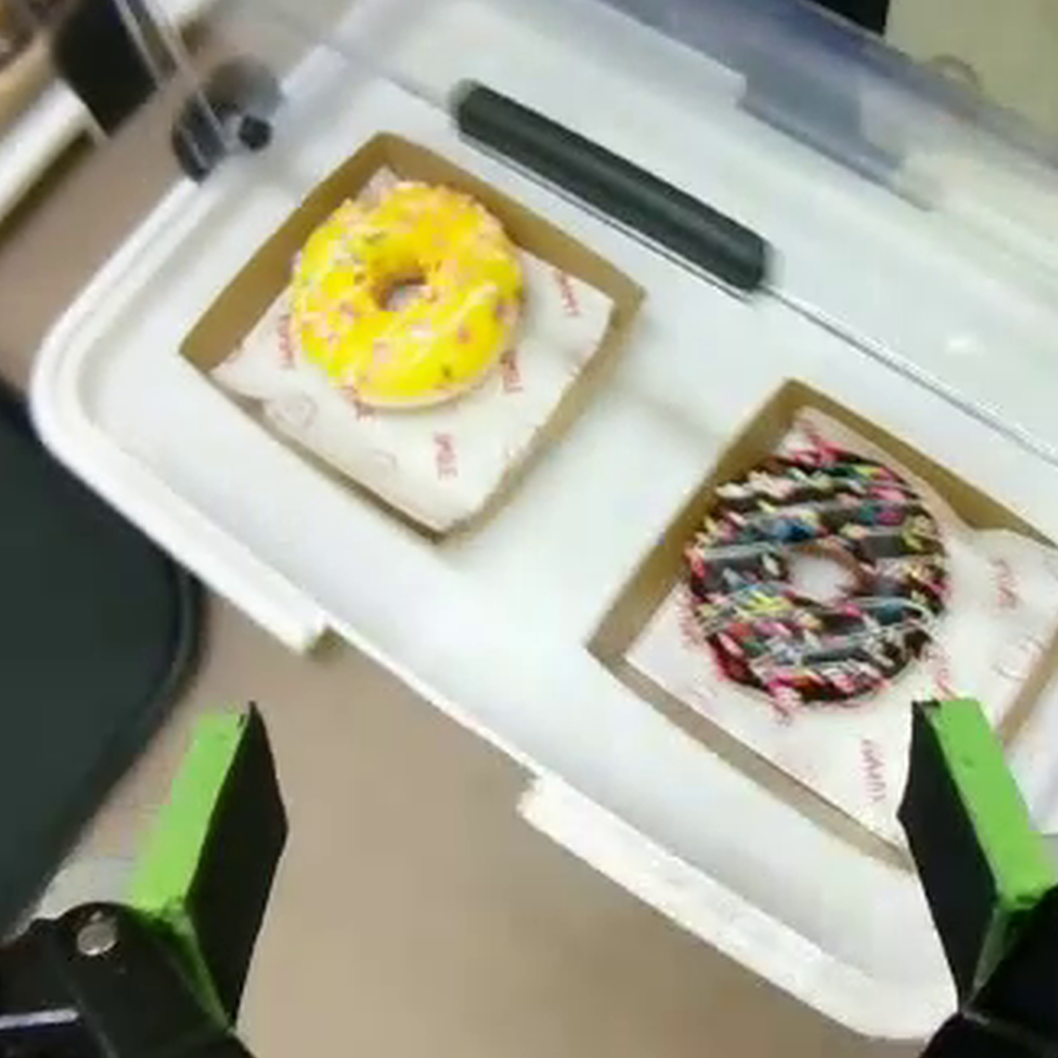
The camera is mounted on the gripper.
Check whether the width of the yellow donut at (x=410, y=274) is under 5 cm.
nope

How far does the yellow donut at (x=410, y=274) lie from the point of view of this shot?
That's 458 mm.

